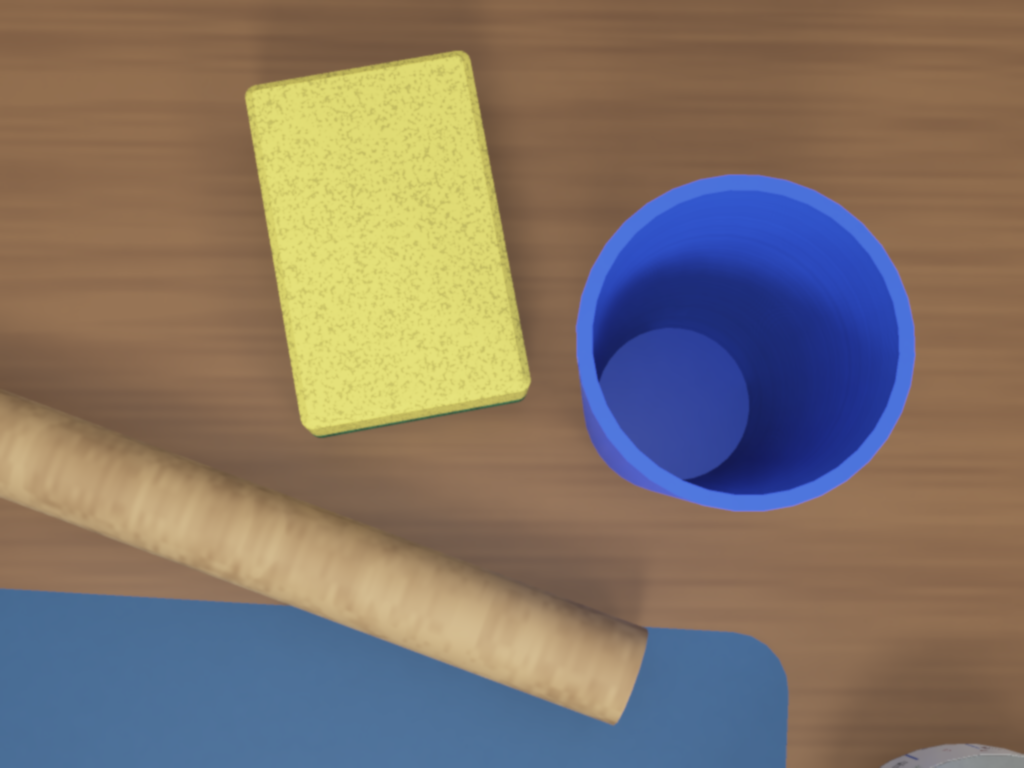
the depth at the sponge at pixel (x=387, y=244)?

396 millimeters

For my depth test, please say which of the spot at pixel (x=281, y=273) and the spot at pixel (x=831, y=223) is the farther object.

the spot at pixel (x=281, y=273)

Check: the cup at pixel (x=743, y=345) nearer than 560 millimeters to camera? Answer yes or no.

yes

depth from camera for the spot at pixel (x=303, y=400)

391 millimeters

